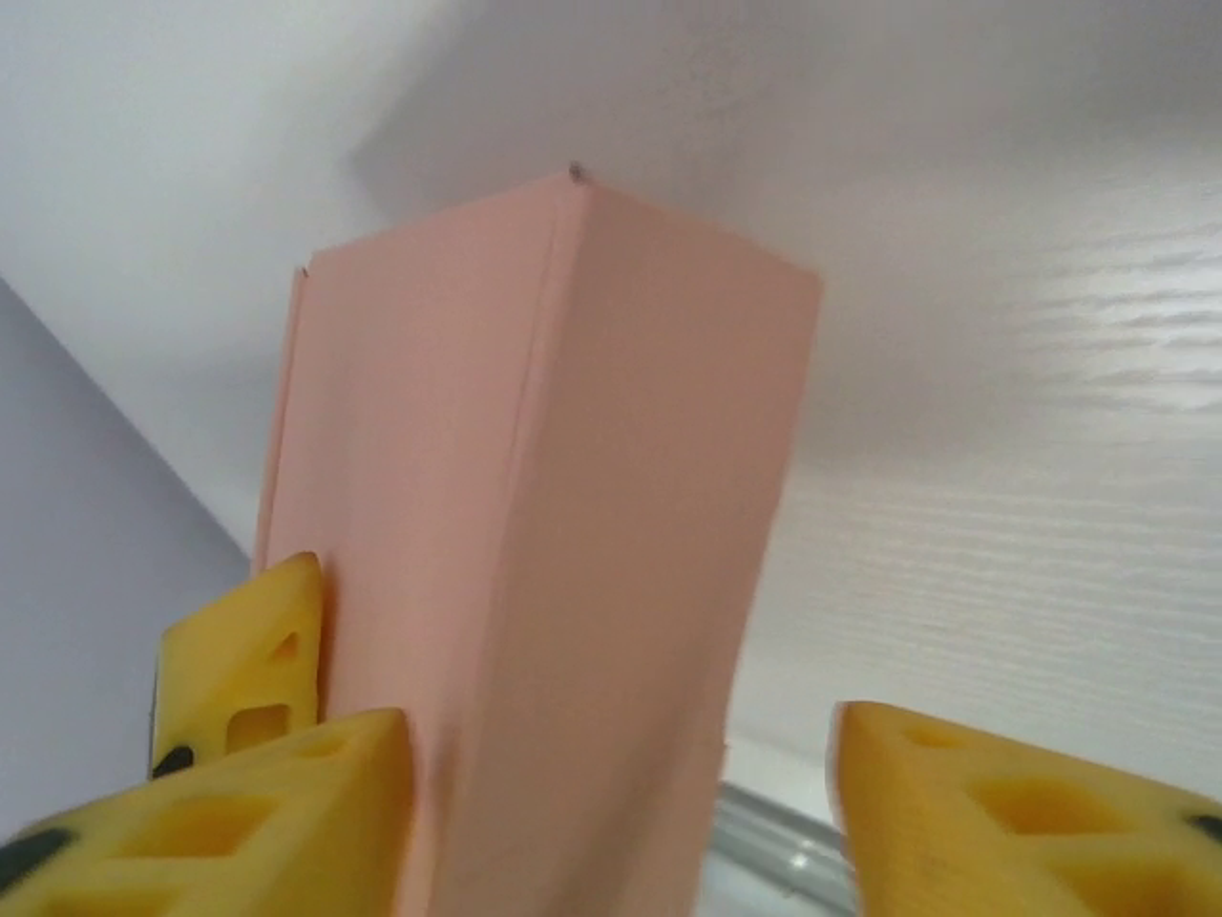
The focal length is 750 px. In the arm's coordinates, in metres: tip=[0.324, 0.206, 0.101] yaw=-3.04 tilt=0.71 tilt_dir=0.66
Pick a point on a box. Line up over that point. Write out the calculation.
Box: pixel (575, 575)
Going straight down, the gripper lands at: (892, 367)
Error right in the image: about -0.011 m
Error up in the image: about 0.019 m, ignoring height (the point only appears below the landing spot because of the viewpoint)
Image right, in the arm's axes = (cos(yaw), sin(yaw)) = (cos(-3.04), sin(-3.04)) = (-0.995, -0.101)
Image up, in the arm's axes = (-sin(yaw), cos(yaw)) = (0.101, -0.995)
Move = error right * image right + error up * image up = -0.011 * (-0.995, -0.101) + 0.019 * (0.101, -0.995) = (0.013, -0.018) m
Target = tip + move = (0.324, 0.206) + (0.013, -0.018) = (0.337, 0.188) m
Distance to move = sqrt(0.013^2 + (-0.018)^2) = 0.022 m
Lined up already (within 0.02 m)? 0.022 >= 0.02, so no
